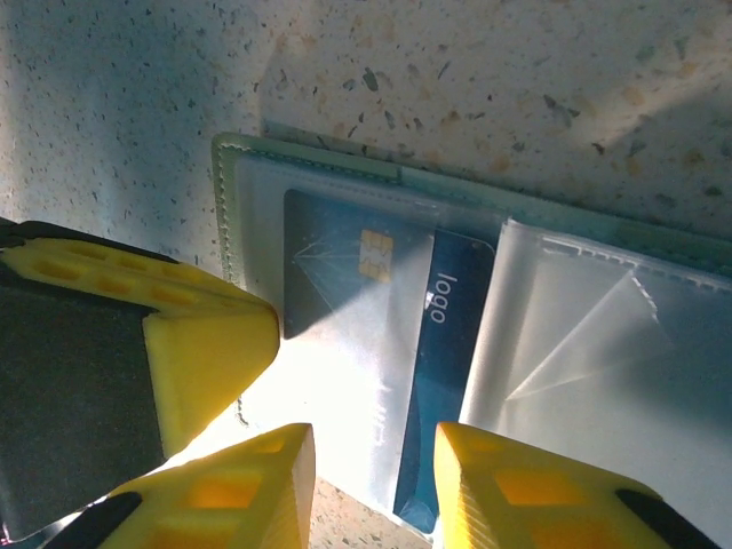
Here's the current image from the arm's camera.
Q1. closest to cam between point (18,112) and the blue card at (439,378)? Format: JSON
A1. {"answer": "blue card at (439,378)"}

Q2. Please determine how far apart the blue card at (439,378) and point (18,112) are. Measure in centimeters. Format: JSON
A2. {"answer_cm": 24.1}

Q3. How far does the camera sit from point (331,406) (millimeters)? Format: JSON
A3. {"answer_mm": 131}

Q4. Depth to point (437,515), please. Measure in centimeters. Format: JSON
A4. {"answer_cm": 11.7}

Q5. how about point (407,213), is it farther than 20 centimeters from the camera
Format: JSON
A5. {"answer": false}

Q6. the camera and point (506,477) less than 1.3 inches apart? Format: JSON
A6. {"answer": false}

